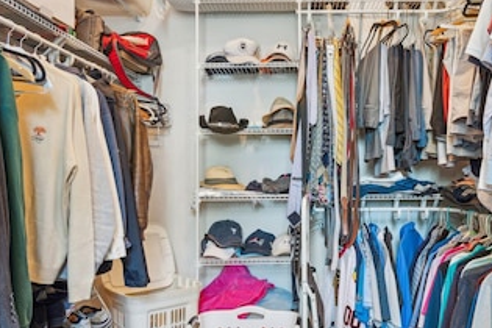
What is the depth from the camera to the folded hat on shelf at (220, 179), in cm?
233.2
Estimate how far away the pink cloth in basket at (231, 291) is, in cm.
227.5
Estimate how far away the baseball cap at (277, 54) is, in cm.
226.8
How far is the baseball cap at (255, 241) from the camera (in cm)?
232.8
